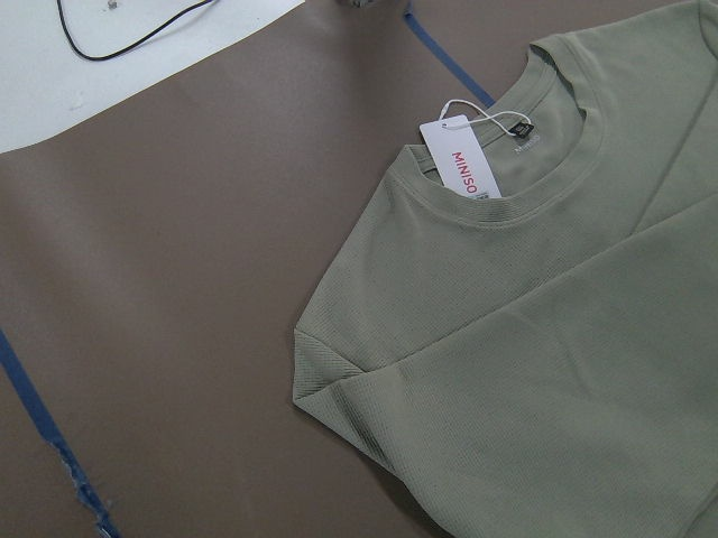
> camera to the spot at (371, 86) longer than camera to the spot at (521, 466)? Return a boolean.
True
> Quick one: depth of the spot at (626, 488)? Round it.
Around 33 cm
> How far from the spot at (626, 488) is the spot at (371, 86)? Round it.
Around 34 cm
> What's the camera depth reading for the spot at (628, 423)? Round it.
Around 34 cm
